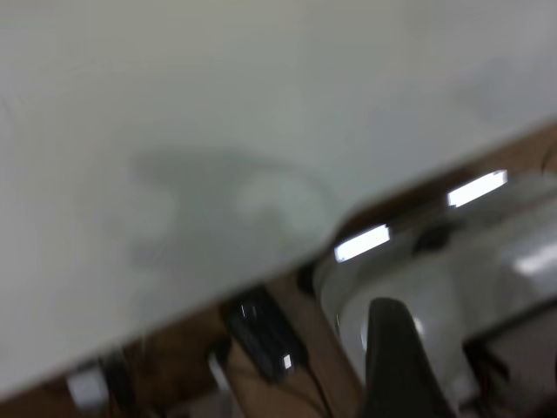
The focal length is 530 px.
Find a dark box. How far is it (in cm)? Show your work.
Location: (265, 334)
Edge pixels: (246, 352), (288, 321)
Span in pixels = √((288 − 246)² + (352 − 321)²) = 52 px
Actual span ≈ 12.8 cm
Depth = focal length × actual span / span in pixels = 530 × 12.8 / 52 = 130.5 cm
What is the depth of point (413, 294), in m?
0.81
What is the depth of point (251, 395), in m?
1.43
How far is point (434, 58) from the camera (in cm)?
47.7
